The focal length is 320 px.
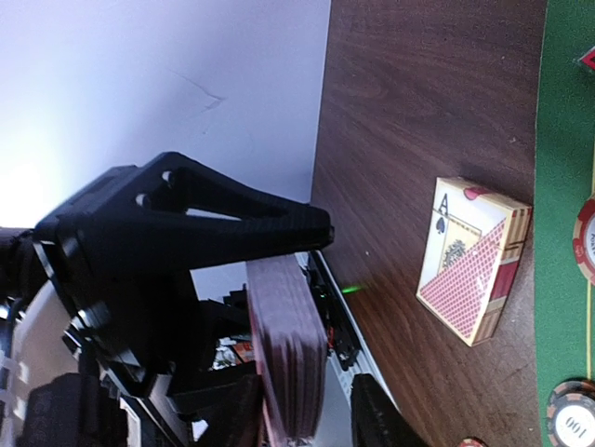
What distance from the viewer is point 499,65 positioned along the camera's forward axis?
145mm

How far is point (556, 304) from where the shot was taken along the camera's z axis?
0.122 meters

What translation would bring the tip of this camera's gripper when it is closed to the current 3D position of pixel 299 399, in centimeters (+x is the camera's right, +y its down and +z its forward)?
(-0.2, -0.6, -1.6)

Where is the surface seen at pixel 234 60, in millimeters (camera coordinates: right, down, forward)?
(-100, -238, 421)

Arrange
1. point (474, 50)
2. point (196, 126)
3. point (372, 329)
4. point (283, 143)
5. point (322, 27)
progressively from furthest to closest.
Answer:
1. point (283, 143)
2. point (196, 126)
3. point (322, 27)
4. point (372, 329)
5. point (474, 50)

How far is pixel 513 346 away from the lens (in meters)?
0.152

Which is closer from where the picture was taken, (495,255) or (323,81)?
(495,255)

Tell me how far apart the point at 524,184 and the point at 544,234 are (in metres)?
0.030

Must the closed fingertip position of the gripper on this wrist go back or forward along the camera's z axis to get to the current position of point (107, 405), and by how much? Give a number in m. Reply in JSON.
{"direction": "back", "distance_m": 0.020}

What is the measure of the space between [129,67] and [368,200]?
39.5cm

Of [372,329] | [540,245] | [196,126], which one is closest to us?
[540,245]

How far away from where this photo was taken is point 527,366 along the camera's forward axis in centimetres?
14.0

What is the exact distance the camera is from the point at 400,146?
26.4 cm

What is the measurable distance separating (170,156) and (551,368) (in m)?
0.219

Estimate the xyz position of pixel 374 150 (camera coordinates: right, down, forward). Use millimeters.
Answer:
(73, -72, 309)

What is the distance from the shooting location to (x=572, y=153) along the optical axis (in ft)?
0.360

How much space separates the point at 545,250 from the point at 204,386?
0.181m

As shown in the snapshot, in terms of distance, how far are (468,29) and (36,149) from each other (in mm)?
626

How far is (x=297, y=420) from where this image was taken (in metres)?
0.079

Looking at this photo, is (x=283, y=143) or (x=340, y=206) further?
(x=283, y=143)

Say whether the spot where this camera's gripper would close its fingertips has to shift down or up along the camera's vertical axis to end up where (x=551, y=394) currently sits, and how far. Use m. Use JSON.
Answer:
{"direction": "down", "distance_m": 0.040}

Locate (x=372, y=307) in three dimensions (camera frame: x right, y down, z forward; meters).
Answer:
(0.079, 0.097, 0.341)

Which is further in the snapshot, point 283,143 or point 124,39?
point 283,143

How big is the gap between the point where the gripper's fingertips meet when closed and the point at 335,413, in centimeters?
47.6

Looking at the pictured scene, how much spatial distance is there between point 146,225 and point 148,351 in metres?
0.064

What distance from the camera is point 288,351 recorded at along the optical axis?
0.071 meters

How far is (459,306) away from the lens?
177mm
